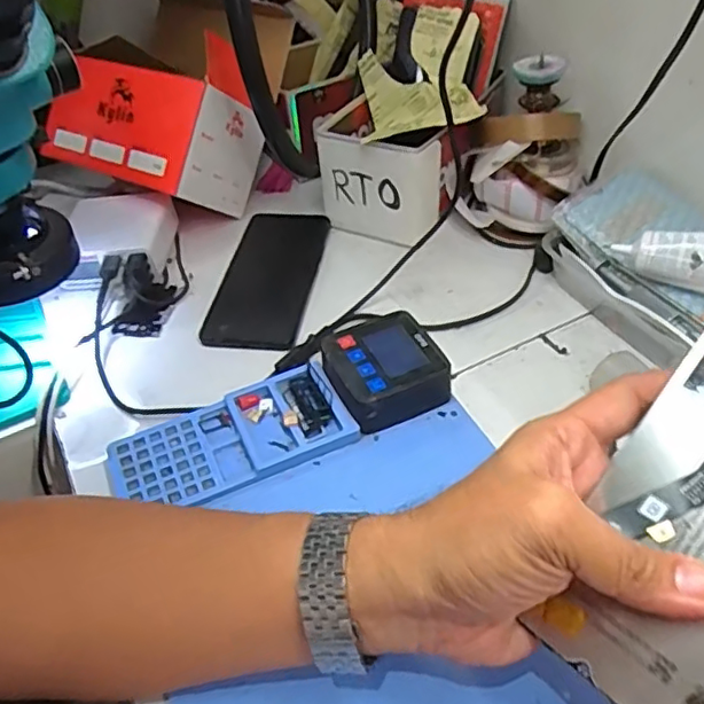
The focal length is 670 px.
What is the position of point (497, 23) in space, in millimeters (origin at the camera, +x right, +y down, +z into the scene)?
(121, -274, 558)

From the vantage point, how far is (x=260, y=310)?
527 mm

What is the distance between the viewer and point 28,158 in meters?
0.406

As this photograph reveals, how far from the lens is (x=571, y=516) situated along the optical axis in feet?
0.740

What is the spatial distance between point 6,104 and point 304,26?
1.348ft

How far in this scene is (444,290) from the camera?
1.757 feet

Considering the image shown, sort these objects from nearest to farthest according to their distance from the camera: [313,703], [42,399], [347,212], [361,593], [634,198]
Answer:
[361,593]
[313,703]
[42,399]
[634,198]
[347,212]

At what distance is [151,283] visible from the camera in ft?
1.791

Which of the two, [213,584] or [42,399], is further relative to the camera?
[42,399]

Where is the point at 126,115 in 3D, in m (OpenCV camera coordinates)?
(-0.195, -0.205, 0.578)

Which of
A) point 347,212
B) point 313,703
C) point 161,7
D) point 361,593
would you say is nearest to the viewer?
point 361,593

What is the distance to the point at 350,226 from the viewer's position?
0.593m

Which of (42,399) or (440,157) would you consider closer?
(42,399)

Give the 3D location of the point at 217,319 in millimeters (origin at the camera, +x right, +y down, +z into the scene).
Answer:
(-103, -25, 513)

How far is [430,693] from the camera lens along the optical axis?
1.029 ft

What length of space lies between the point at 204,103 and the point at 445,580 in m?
0.433

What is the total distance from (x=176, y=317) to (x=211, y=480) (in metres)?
0.180

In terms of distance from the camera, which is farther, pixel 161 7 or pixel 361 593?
pixel 161 7

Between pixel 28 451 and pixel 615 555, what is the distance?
15.70 inches

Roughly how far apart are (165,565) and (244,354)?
8.88 inches

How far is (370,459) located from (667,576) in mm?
215

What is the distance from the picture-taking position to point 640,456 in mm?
276

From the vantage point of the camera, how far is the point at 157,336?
1.729ft
